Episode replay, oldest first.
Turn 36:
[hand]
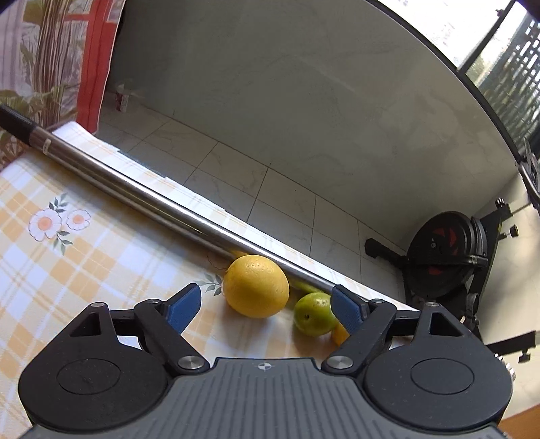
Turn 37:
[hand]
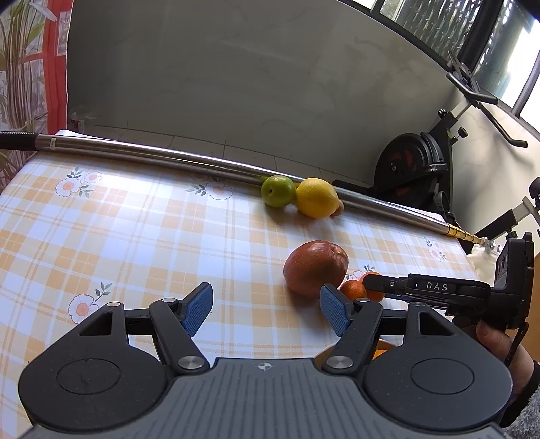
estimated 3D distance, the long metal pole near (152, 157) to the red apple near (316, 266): 0.267 m
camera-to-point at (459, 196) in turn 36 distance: 1.128 m
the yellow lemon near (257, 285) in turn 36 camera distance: 0.207 m
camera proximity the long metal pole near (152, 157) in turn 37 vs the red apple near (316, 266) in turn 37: The red apple
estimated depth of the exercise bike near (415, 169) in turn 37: 1.089 m
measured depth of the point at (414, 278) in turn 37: 0.206 m
